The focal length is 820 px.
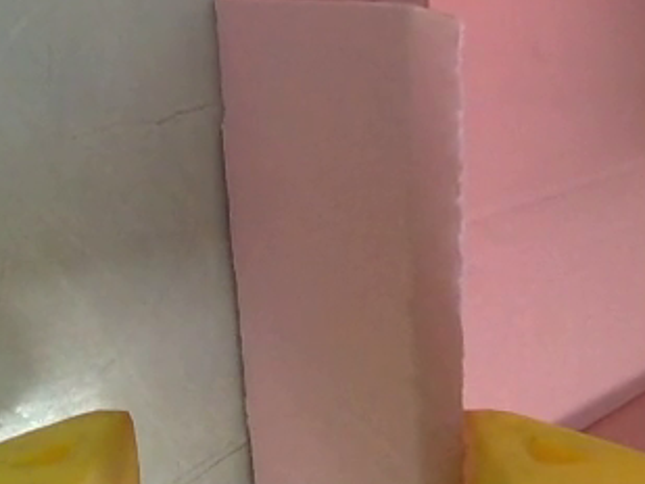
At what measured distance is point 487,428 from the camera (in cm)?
8.7

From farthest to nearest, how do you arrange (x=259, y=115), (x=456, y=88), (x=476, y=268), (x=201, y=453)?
(x=476, y=268) > (x=201, y=453) > (x=259, y=115) > (x=456, y=88)

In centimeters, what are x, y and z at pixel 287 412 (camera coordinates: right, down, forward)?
(-0.5, 2.2, 11.1)

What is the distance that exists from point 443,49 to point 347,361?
0.04m

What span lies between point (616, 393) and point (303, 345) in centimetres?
11.7

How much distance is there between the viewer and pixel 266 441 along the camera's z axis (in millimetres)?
120

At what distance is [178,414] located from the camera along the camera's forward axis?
0.391 ft

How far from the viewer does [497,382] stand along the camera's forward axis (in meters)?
0.16

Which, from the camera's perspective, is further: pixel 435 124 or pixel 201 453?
pixel 201 453

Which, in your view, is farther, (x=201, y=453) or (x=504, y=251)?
(x=504, y=251)

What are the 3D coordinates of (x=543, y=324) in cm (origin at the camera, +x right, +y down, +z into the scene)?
(4.4, 1.6, 16.6)

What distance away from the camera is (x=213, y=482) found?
127 mm

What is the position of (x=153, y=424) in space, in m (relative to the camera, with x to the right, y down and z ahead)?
(-0.024, 0.025, 0.117)

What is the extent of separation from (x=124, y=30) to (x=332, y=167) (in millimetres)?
34

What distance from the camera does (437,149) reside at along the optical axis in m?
0.07

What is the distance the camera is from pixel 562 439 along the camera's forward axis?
0.09 metres

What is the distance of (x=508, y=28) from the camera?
0.445 feet

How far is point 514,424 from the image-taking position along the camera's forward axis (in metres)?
0.09

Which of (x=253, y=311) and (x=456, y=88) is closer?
(x=456, y=88)

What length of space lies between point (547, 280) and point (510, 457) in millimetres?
87

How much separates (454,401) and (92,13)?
60 millimetres

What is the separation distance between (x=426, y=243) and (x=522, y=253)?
3.24 inches

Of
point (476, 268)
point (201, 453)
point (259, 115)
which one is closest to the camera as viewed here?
point (259, 115)
